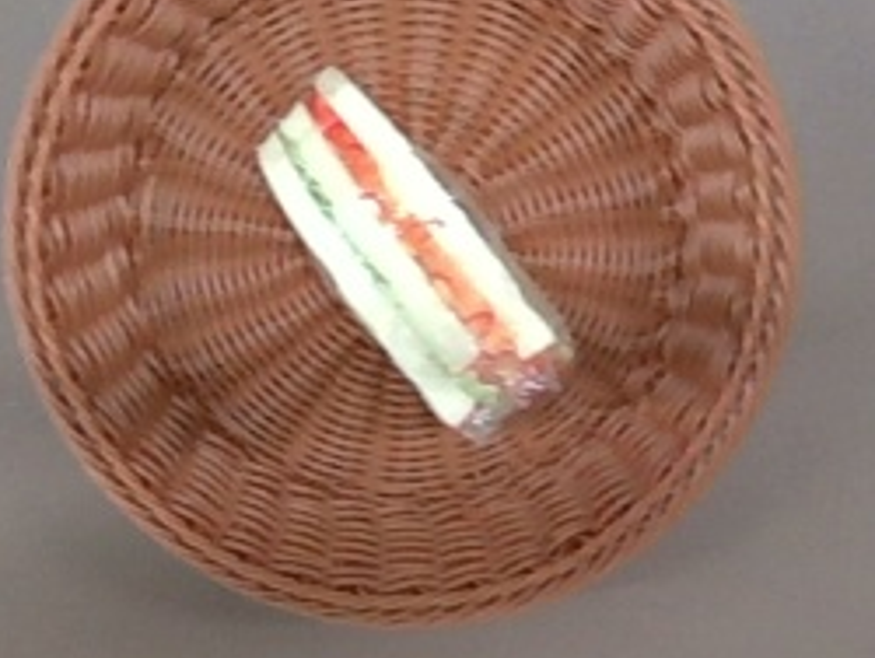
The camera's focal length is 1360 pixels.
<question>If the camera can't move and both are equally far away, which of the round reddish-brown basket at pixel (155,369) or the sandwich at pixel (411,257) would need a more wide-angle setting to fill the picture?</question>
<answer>the round reddish-brown basket</answer>
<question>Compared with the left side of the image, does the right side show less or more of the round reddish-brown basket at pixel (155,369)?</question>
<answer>less</answer>
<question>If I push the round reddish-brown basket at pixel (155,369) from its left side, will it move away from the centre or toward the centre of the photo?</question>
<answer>toward the centre</answer>
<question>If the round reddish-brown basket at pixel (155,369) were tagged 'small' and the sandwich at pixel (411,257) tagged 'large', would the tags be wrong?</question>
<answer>yes</answer>
